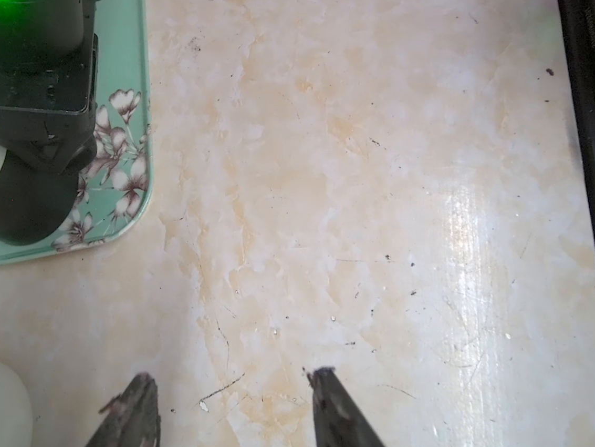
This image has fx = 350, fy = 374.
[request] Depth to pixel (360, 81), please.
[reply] 29.3 cm
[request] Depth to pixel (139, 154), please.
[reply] 27.1 cm
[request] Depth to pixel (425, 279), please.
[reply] 25.7 cm
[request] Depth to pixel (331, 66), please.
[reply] 29.6 cm
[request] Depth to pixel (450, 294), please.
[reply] 25.5 cm
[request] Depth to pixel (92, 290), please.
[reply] 24.9 cm
